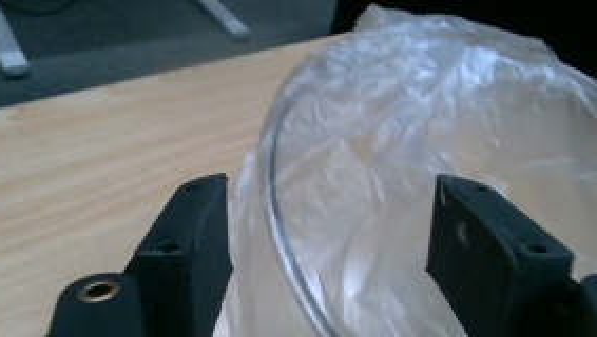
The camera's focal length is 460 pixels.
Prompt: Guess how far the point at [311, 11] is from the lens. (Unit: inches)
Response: Maybe 76.8 in.

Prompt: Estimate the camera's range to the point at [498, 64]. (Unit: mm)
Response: It's about 191 mm away.

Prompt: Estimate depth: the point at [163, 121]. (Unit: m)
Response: It's about 0.353 m away.

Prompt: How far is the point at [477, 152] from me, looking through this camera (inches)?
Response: Maybe 7.4 in.

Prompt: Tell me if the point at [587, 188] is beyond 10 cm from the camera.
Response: Yes

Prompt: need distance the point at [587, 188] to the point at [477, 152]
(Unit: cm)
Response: Just about 4.7 cm.

